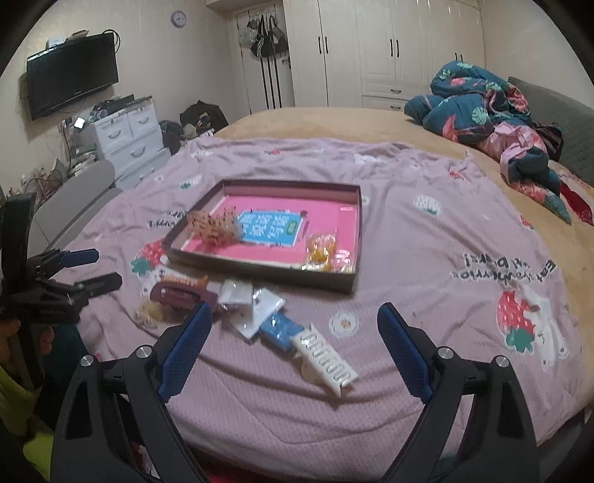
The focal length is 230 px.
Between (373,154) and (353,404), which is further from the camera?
(373,154)

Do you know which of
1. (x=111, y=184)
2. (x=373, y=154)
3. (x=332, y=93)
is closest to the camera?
(x=373, y=154)

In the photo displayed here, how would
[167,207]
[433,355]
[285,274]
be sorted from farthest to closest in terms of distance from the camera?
[167,207] > [285,274] > [433,355]

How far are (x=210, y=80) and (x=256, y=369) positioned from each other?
3141 mm

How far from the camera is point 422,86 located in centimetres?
181.5

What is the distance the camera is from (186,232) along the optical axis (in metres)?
0.388

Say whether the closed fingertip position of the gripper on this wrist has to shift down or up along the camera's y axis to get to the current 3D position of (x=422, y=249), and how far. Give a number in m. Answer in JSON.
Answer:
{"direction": "up", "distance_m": 0.028}

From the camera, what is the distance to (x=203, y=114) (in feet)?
6.408

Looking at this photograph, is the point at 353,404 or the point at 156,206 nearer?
the point at 353,404

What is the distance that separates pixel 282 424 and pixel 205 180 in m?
0.543

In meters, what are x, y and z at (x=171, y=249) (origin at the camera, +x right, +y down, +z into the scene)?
(-0.196, 0.008, 0.325)

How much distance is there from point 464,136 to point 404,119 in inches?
19.87

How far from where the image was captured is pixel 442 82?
0.865 meters

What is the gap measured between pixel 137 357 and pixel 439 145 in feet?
3.547

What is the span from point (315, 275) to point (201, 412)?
0.680ft

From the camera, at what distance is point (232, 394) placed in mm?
191

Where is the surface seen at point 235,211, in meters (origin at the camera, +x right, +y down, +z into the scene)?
(-0.109, -0.061, 0.409)

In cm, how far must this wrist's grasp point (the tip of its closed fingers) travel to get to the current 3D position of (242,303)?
13.0

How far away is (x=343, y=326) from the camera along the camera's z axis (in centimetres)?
24.4

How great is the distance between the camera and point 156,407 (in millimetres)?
44

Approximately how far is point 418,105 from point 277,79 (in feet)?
7.996

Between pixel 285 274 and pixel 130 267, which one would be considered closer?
pixel 285 274

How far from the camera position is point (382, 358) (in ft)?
0.668

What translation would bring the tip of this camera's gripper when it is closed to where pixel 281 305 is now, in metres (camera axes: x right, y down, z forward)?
(-0.016, 0.035, 0.133)

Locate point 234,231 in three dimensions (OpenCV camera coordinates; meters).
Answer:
(-0.098, -0.021, 0.364)

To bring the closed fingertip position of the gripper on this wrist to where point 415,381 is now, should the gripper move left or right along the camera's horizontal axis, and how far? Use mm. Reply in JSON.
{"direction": "right", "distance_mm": 44}

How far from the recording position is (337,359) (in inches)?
7.36
